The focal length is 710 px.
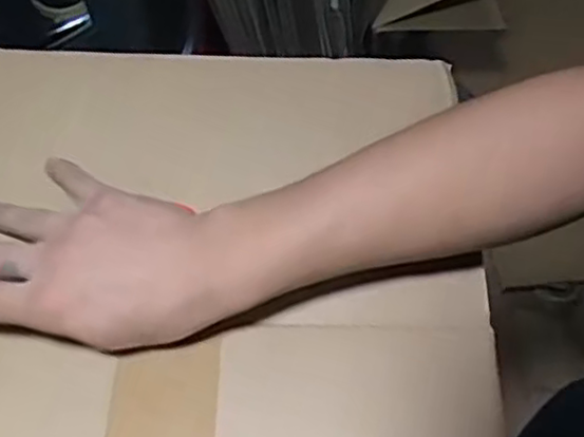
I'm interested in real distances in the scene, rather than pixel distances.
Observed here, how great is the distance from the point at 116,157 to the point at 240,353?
0.624 feet

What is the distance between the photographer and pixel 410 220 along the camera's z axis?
38.2cm

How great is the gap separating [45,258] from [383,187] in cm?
18.5

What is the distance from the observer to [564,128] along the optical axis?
1.176ft

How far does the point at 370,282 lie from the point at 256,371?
0.284 ft

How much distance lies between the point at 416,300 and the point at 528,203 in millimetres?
100

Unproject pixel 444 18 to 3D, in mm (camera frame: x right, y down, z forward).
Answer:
(293, -383, 1310)

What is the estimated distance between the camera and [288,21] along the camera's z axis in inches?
39.90

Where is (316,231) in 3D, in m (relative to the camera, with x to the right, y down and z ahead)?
(0.014, 0.006, 0.390)

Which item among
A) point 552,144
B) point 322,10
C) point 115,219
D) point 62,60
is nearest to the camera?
point 552,144

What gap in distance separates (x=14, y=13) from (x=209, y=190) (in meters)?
0.467

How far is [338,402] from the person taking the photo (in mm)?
414

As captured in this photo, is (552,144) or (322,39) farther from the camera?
(322,39)

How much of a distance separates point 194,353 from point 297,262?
0.279ft

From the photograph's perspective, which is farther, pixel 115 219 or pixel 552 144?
pixel 115 219

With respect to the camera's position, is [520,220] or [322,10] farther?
[322,10]

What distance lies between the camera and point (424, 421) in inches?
16.15

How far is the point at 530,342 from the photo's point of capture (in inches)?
59.48

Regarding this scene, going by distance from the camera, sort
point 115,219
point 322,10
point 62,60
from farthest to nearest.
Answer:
point 322,10 > point 62,60 > point 115,219

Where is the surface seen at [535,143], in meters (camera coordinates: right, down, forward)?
(0.126, -0.039, 0.361)

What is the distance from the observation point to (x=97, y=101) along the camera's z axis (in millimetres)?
512

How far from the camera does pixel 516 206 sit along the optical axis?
0.377 m

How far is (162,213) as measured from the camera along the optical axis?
403 millimetres
